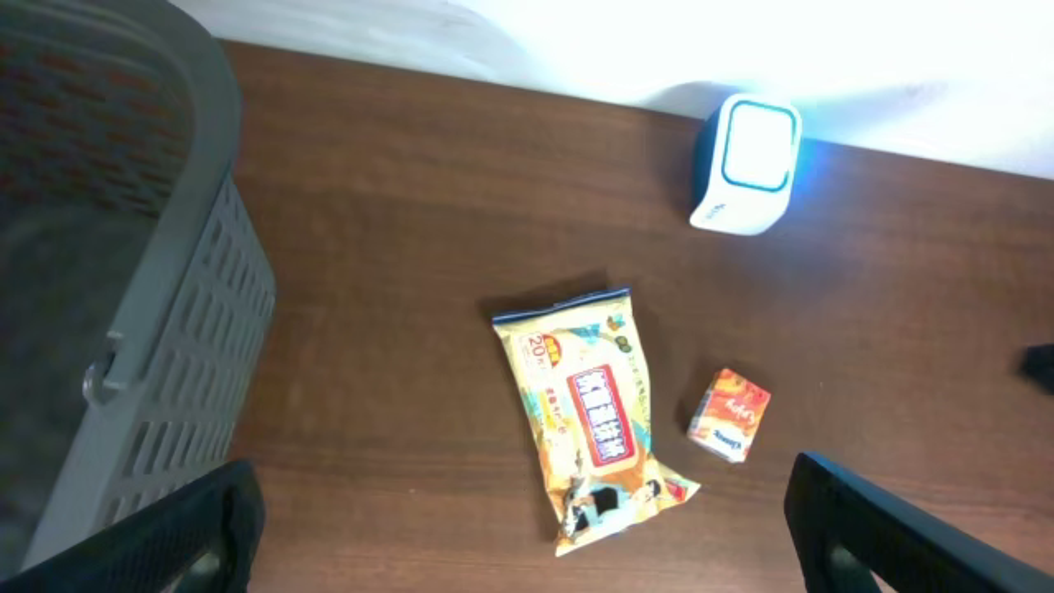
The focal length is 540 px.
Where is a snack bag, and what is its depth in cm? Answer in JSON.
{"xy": [572, 343], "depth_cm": 49.8}
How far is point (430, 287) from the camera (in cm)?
52.4
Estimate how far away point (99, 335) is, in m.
0.446
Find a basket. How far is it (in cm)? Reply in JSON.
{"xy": [134, 305], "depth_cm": 20.6}
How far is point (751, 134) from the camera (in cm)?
54.8
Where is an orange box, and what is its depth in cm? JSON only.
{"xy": [727, 420], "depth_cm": 51.5}
